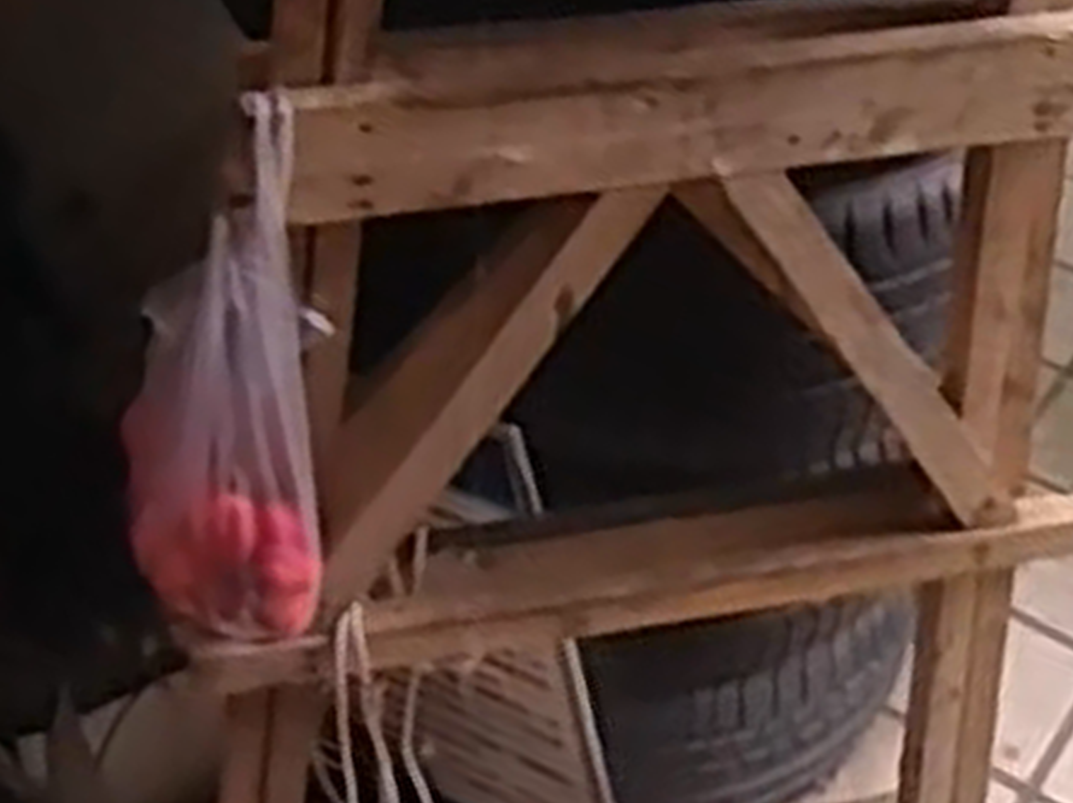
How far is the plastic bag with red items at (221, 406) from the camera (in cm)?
122.6
